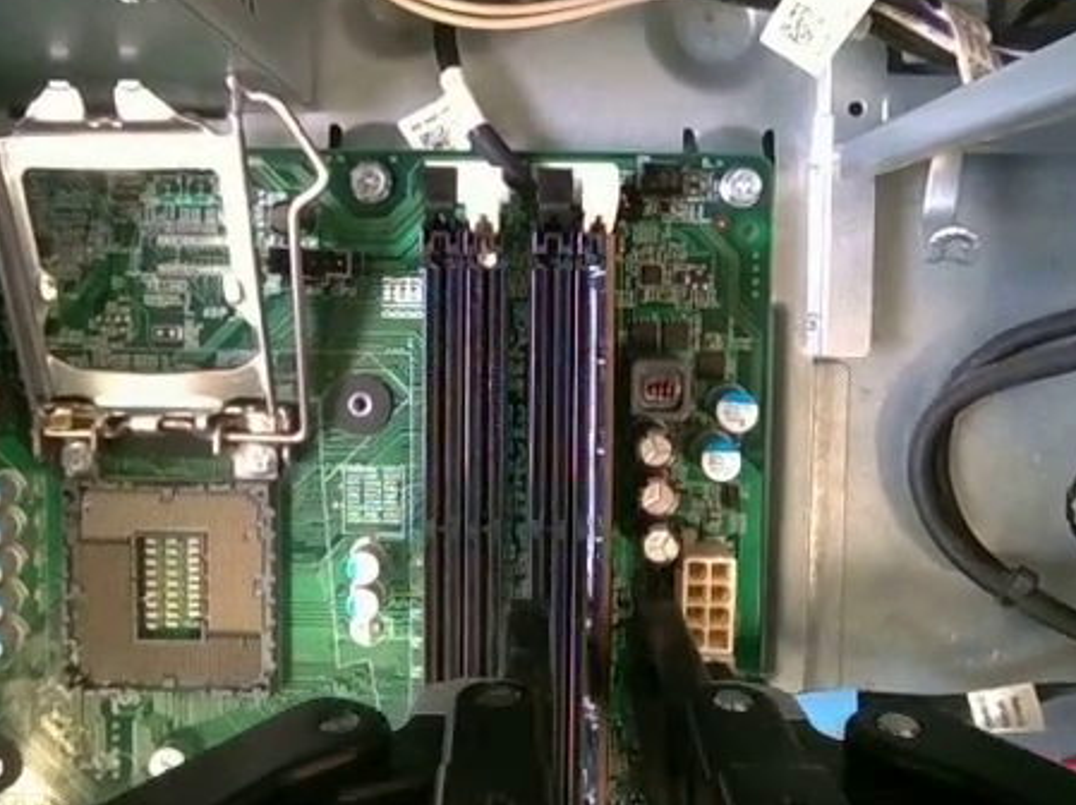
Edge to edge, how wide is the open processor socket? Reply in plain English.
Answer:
My estimate is 3.9 cm.
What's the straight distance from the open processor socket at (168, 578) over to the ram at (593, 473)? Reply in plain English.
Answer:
Just about 8.8 cm.
